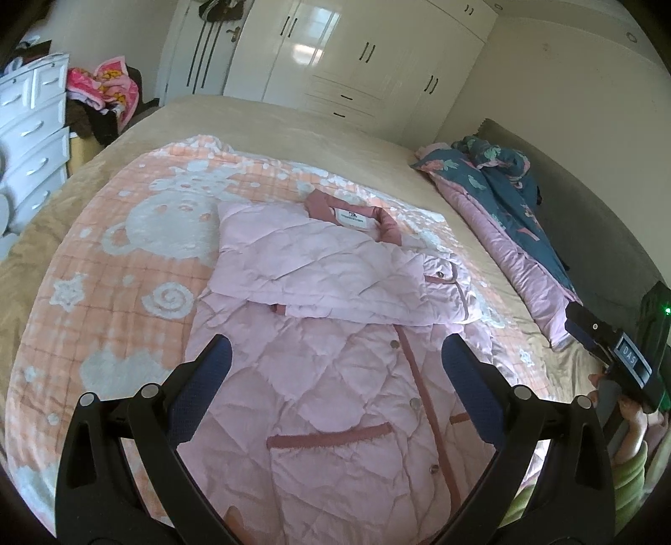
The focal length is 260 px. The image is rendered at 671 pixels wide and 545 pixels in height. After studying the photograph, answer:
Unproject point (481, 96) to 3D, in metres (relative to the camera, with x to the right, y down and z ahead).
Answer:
(1.536, -1.801, 1.938)

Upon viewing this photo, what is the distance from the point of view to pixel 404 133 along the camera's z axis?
100.11 inches

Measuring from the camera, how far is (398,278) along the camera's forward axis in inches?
16.60

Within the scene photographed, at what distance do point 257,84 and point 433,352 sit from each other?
8.486 ft

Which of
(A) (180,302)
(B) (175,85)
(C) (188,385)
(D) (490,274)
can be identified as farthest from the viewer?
(B) (175,85)

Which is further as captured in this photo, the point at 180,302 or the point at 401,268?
the point at 401,268

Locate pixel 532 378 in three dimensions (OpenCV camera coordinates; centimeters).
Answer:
(48.3, 27.0, 44.8)

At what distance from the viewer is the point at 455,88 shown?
2159 millimetres

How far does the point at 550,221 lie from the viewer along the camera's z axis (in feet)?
3.85

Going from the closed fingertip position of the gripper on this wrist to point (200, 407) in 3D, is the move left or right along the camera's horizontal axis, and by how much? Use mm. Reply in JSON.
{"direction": "left", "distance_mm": 48}

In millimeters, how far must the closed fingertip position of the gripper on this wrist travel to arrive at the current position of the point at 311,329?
214

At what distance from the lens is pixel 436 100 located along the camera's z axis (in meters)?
2.27

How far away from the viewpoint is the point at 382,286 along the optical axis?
390 millimetres

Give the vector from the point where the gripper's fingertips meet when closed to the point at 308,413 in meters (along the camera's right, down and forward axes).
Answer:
(-0.028, 0.122, 0.115)

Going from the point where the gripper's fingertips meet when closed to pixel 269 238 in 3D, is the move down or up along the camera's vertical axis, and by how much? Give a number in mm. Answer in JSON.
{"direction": "up", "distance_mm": 78}

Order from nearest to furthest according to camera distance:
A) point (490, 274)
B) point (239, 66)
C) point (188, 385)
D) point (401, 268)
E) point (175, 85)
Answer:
point (188, 385) < point (401, 268) < point (490, 274) < point (239, 66) < point (175, 85)

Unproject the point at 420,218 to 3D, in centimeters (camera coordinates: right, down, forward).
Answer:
(28.8, -16.8, 82.3)

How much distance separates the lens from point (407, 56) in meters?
1.88

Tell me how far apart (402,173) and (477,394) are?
1247 mm

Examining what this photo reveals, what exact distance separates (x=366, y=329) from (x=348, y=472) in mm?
211

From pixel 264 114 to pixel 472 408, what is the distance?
141.3 centimetres

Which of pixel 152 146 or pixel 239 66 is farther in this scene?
pixel 239 66

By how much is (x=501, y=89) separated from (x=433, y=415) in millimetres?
2846

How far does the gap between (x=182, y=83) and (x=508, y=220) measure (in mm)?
3345

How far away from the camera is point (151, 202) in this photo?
398mm

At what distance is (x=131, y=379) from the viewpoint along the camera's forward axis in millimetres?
204

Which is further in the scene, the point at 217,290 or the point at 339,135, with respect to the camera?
the point at 339,135
